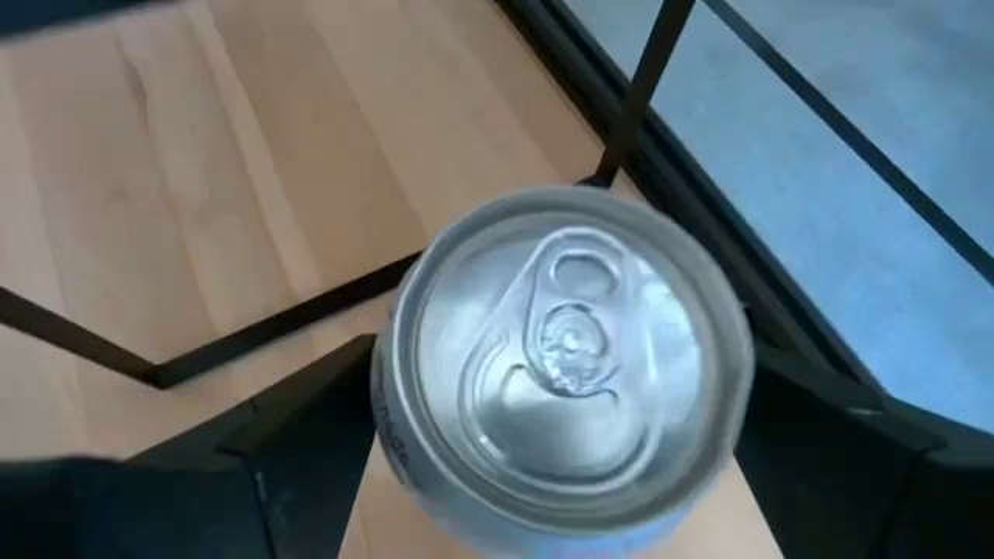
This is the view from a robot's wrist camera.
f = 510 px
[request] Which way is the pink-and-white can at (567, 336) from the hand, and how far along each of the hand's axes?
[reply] right: 0.001 m / up: 0.017 m / back: 0.020 m
